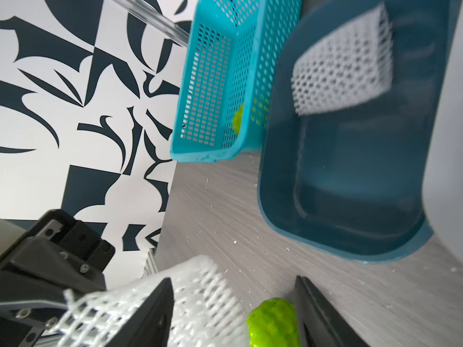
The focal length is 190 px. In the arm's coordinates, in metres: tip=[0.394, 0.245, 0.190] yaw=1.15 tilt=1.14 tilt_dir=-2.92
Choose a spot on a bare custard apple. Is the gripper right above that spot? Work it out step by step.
Bare custard apple: pixel (272, 323)
Where the gripper would land: (376, 270)
Offset right in the image ≈ -0.091 m
Offset up in the image ≈ -0.054 m
Image right, in the arm's axes = (cos(yaw), sin(yaw)) = (cos(1.15), sin(1.15)) = (0.408, 0.913)
Image up, in the arm's axes = (-sin(yaw), cos(yaw)) = (-0.913, 0.408)
Move = offset right * image right + offset up * image up = -0.091 * (0.408, 0.913) + (-0.054) * (-0.913, 0.408) = (0.012, -0.105) m
Goal = tip + move = (0.394, 0.245) + (0.012, -0.105) = (0.406, 0.140) m
Distance to move = sqrt(0.012^2 + (-0.105)^2) = 0.106 m
Lined up (within 0.02 m)? 0.106 >= 0.02, so no
